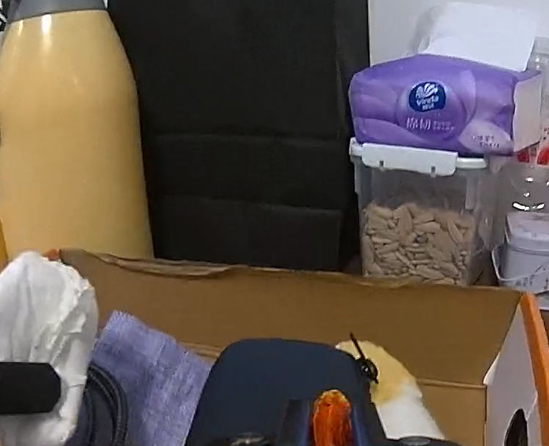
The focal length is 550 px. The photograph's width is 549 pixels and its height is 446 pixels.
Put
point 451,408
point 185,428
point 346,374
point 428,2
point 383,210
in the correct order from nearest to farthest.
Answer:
point 346,374
point 185,428
point 451,408
point 383,210
point 428,2

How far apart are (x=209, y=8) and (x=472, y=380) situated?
38.8cm

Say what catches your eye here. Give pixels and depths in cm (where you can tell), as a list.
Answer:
- clear lidded canister (418, 225)
- tissue pack (438, 107): 39.4 cm
- lilac cloth (151, 380): 27.9 cm
- dark blue zip pouch (269, 374): 22.0 cm

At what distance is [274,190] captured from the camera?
1.640ft

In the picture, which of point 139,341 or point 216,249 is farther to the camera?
point 216,249

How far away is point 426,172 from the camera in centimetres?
40.6

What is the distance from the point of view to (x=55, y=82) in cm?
40.2

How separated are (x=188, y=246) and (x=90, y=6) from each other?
257 millimetres

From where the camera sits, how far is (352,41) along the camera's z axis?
461 mm

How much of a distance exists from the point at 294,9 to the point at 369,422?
402mm

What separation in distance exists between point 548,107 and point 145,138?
39.4cm

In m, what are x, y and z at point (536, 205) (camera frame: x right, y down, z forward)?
(0.243, -0.021, 0.470)

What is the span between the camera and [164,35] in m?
0.510

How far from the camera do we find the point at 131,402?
265 mm

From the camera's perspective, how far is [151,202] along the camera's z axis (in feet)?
1.841

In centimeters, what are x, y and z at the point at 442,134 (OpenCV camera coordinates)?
(12.6, -6.9, 40.0)

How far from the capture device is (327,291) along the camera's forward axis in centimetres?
32.6

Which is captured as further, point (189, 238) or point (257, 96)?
point (189, 238)
